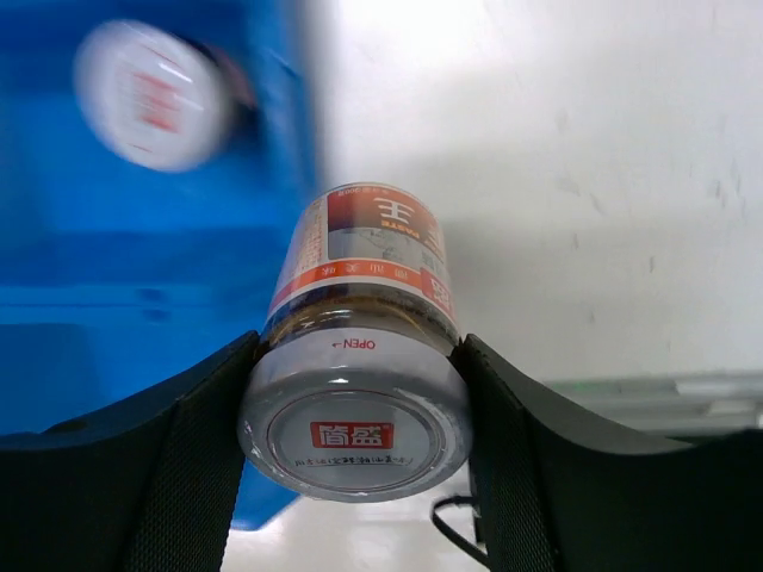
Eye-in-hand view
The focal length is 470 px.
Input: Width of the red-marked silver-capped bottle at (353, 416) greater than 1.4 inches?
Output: Yes
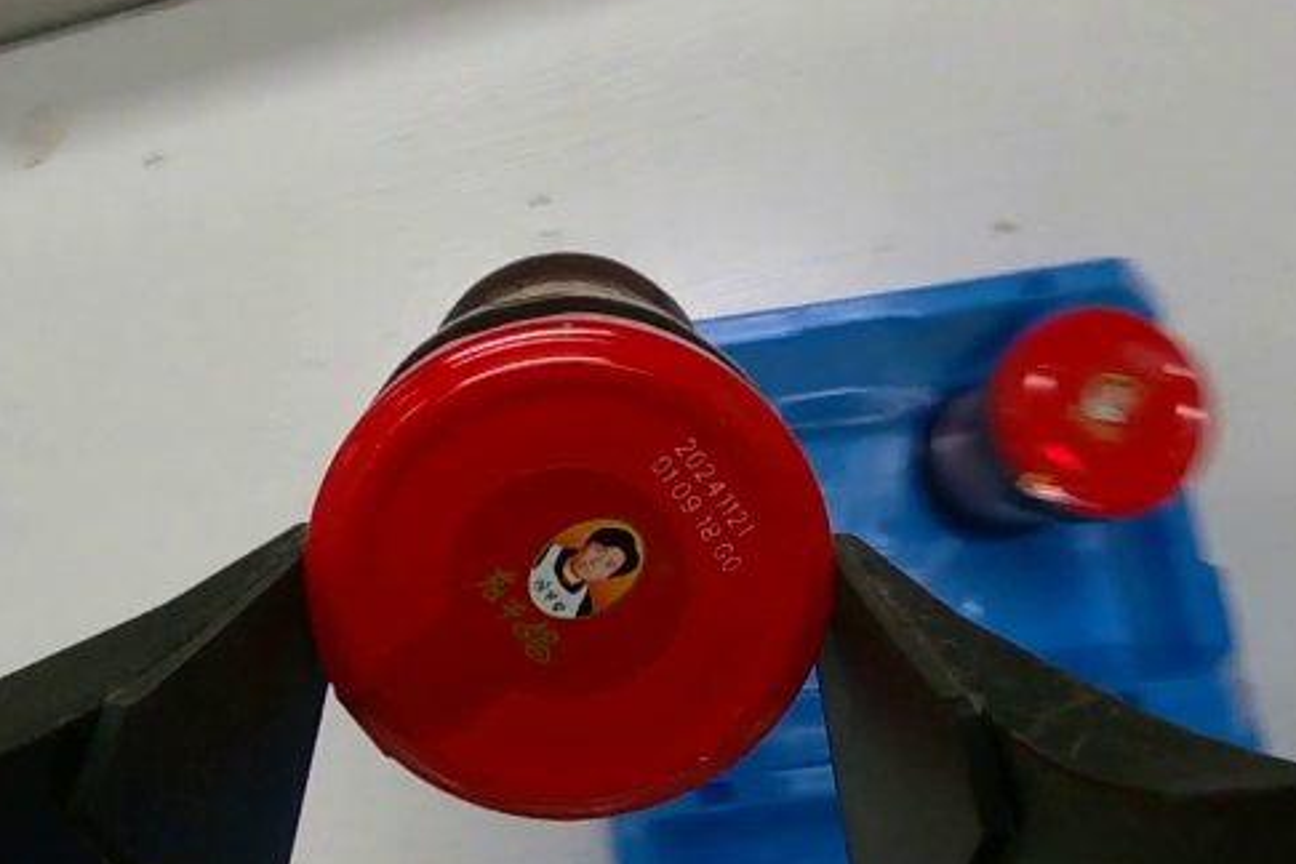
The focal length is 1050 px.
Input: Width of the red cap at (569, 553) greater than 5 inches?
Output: No
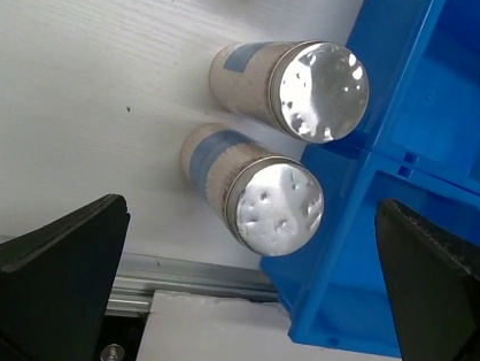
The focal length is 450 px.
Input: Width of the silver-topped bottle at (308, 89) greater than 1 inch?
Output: Yes
